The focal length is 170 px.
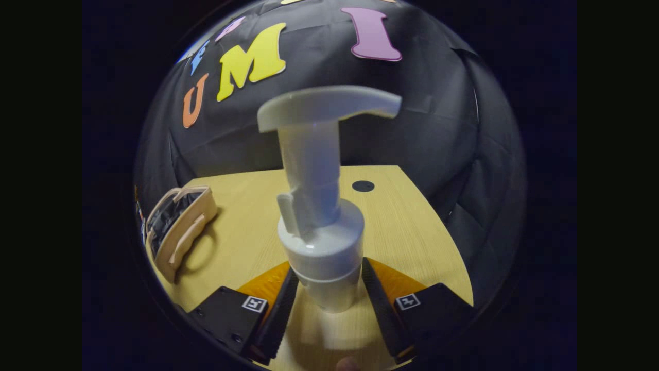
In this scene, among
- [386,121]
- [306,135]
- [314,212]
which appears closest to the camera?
[306,135]

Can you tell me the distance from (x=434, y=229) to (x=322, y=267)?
272mm

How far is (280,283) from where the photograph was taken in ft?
0.35

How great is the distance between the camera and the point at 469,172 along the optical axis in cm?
56.0

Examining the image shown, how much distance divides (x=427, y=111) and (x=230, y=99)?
78.2 centimetres

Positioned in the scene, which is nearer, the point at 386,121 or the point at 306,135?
the point at 306,135

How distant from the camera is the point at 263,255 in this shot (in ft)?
0.85

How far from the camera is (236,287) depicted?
0.651ft

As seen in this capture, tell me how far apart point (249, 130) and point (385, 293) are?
28.44 inches

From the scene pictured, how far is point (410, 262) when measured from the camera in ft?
0.71

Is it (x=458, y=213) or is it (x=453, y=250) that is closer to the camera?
(x=453, y=250)

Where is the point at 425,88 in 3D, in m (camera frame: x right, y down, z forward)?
(0.359, -0.468, 0.404)

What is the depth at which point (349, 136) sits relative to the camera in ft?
1.86

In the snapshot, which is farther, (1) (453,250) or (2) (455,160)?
(2) (455,160)

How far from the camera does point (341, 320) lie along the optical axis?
0.15 m

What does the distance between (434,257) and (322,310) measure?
190mm

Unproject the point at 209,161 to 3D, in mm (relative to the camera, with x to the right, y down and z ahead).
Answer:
(-589, -228, 670)

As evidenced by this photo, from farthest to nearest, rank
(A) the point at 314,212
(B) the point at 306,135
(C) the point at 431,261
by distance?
(C) the point at 431,261
(A) the point at 314,212
(B) the point at 306,135

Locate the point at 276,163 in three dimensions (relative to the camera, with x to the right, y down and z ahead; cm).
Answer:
(-21.1, -18.0, 66.3)

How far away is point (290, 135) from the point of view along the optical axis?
0.204 ft

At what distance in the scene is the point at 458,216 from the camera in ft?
2.12

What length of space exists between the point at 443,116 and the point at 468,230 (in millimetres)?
583

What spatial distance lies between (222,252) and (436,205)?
0.87 metres
